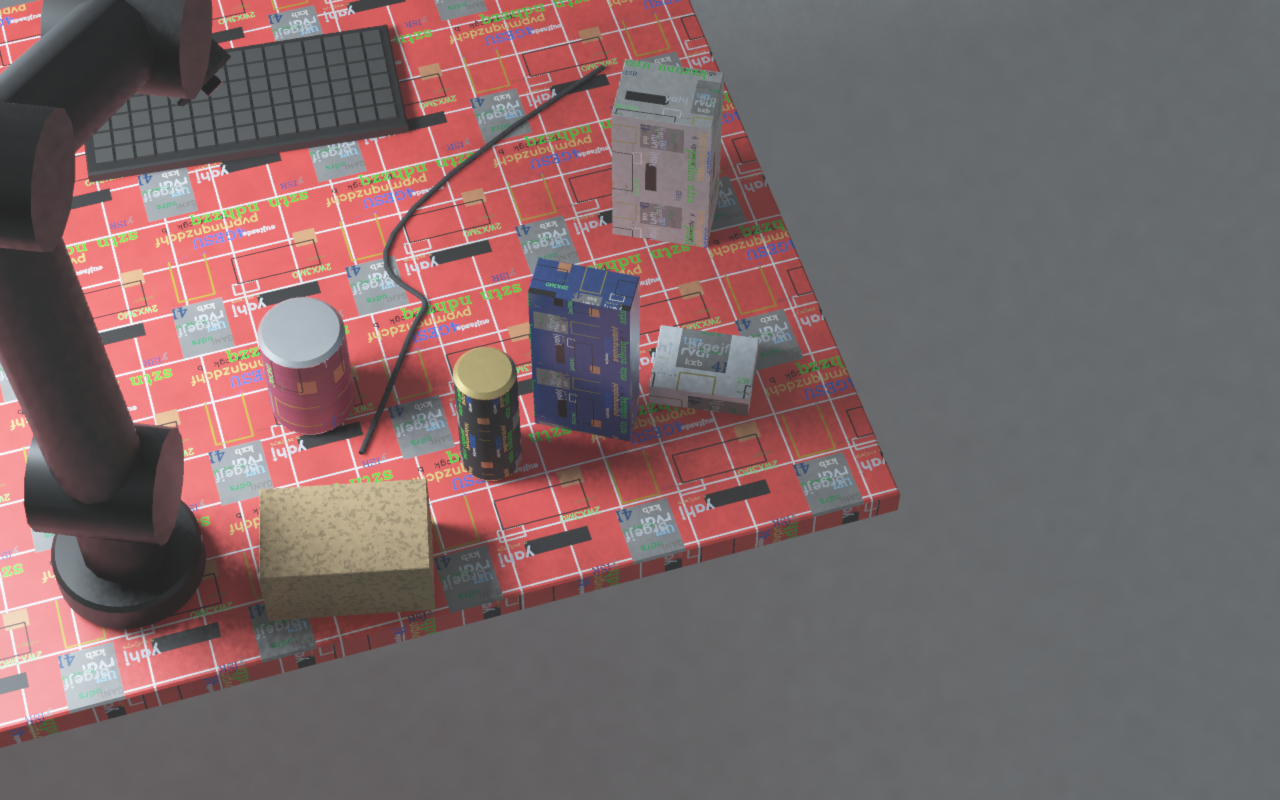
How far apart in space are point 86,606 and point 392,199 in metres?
0.506

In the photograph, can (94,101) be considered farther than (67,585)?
No

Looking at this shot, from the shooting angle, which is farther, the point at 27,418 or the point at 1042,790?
the point at 1042,790

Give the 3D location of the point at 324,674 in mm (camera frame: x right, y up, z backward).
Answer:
(-386, -336, -3242)

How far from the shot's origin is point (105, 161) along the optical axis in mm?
2464

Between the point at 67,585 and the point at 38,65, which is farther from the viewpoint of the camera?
the point at 67,585

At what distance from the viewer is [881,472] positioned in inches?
90.39

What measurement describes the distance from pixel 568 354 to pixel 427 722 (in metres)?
1.091

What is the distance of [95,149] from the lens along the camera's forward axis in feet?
8.124

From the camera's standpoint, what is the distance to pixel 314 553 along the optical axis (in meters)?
2.167

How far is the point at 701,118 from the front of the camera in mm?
2296

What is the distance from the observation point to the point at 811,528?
228.8 centimetres

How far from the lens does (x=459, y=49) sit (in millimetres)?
2565

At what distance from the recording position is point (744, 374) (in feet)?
7.611

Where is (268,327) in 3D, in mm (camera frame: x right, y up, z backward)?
(-315, 61, -2245)

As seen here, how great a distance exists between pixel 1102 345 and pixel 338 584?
1.617m

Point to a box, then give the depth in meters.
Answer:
[585, 348], 2.209 meters

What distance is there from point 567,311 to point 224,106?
0.512 metres
